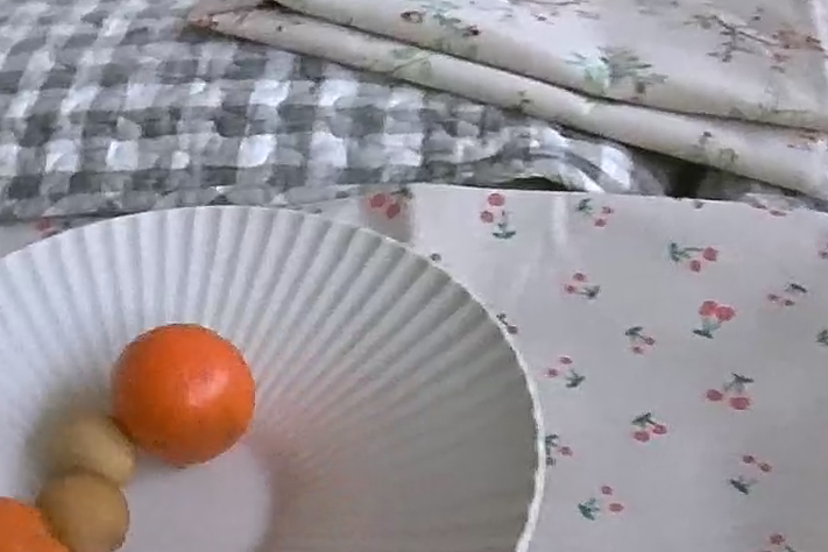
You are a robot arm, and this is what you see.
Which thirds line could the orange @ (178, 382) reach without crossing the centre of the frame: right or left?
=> left
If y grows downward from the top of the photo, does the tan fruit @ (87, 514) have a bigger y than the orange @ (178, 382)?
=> yes
